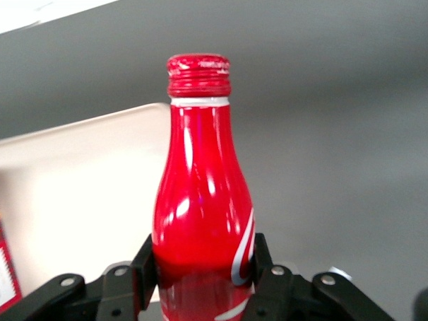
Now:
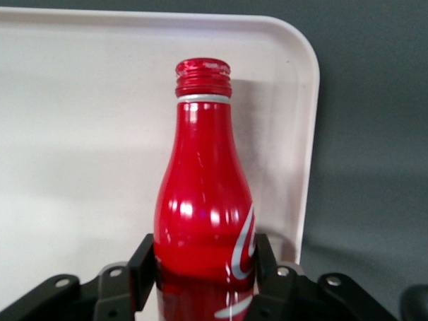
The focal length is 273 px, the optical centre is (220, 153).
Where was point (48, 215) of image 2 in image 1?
[86, 217]
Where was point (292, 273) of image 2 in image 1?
on the gripper
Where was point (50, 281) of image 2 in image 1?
on the gripper
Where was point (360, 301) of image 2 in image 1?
on the gripper
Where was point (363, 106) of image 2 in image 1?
hidden
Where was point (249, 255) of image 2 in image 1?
moved
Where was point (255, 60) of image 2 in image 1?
[158, 119]
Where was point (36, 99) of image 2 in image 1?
[65, 164]
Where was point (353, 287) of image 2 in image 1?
on the gripper
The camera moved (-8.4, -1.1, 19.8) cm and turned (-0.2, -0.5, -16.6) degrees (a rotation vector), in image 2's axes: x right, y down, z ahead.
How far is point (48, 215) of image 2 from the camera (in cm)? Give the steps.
Match in image 1: (86, 217)
Lens distortion: small
Corrected for the turn = (86, 217) rotated by (0.2, 0.5, 16.6) degrees = (77, 175)
Shift in y = 175 - 215 = -40 px
Pixels from centre = 175 - 153 = 22 px
Depth = (focal length × move down - pixels from centre × move ahead) / shift = (273 × (-1.1) - 22 × 19.8) / (-40) = (-300.3 - 435.6) / (-40) = -735.9 / (-40) = 18.4 cm
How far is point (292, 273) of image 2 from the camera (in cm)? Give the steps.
Match in image 1: it moves with the camera, so can't triangulate
Depth by eye ≈ 10.3 cm
